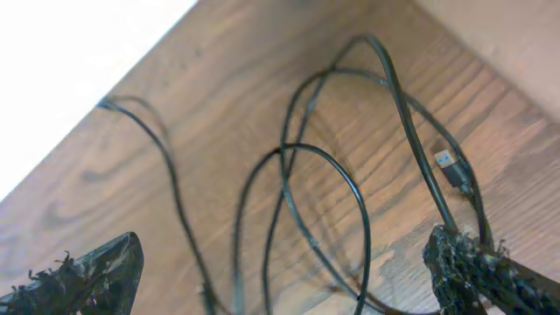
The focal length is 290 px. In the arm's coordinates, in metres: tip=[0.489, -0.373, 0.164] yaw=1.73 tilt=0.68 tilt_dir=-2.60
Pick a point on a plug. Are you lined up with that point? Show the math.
Plug: at (451, 166)
Spot straight below the gripper: (331, 230)
Gap right in the picture ≈ 0.096 m
Gap up in the picture ≈ 0.051 m
Picture right, in the arm's axes = (cos(yaw), sin(yaw)) = (cos(1.73), sin(1.73)) = (-0.159, 0.987)
Picture up, in the arm's axes = (-sin(yaw), cos(yaw)) = (-0.987, -0.159)
Move = gap right × picture right + gap up × picture up = 0.096 × (-0.159, 0.987) + 0.051 × (-0.987, -0.159) = (-0.066, 0.087) m
Target = tip + move = (0.489, -0.373) + (-0.066, 0.087) = (0.423, -0.286) m
Distance to move = √((-0.066)² + 0.087²) = 0.109 m
Lined up (within 0.02 m)? 0.109 ≥ 0.02, so no
